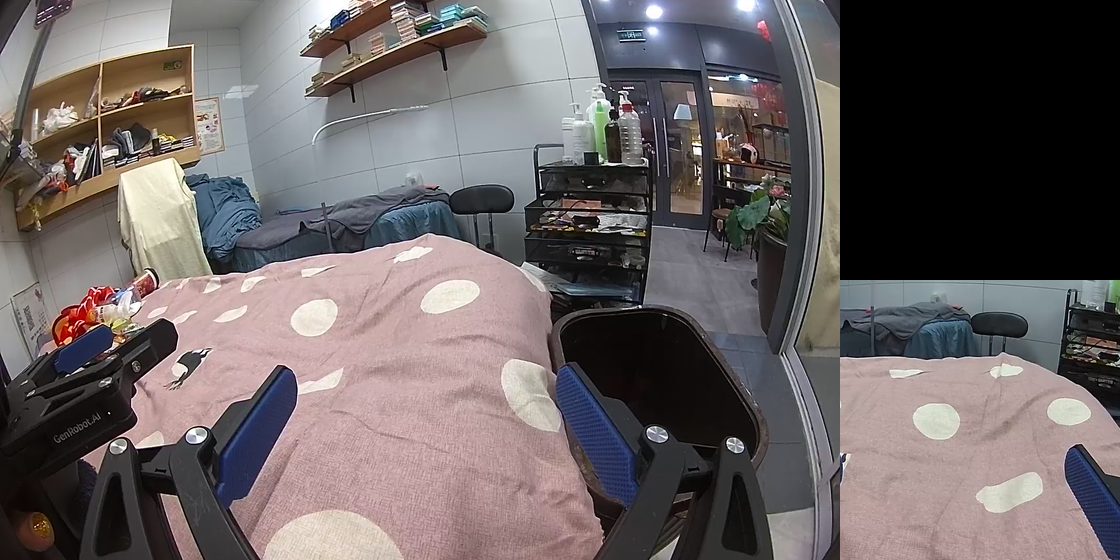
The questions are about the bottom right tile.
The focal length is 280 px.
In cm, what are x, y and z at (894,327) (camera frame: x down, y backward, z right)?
(-36.0, -102.3, -34.0)

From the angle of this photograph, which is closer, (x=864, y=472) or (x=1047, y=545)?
(x=1047, y=545)

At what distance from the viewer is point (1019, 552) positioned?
17.6cm

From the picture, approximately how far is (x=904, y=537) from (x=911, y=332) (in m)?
0.98

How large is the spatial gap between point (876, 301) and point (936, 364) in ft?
5.18

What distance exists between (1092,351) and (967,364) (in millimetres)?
502

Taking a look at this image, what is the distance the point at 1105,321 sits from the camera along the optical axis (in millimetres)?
891

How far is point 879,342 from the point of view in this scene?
103.0 centimetres

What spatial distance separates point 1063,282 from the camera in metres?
1.30

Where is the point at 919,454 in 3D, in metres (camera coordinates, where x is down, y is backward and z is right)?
(0.043, -0.335, -0.073)

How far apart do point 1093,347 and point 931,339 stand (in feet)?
2.12

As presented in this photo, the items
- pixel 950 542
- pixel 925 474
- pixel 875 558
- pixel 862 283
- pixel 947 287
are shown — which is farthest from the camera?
pixel 862 283

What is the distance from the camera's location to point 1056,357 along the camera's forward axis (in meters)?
1.49

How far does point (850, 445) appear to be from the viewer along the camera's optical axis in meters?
0.31

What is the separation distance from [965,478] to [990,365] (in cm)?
30.1

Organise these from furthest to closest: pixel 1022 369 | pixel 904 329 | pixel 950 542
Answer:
pixel 904 329 > pixel 1022 369 > pixel 950 542

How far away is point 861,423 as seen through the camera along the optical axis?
1.202 ft

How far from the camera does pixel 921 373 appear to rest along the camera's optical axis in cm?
52.8

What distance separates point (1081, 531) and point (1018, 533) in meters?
0.05

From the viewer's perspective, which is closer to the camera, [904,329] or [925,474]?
[925,474]

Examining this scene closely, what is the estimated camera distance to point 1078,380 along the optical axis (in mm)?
873

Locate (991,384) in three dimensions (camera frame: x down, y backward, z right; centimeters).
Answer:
(-6.0, -47.6, 1.9)

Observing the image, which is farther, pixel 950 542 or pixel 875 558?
pixel 950 542
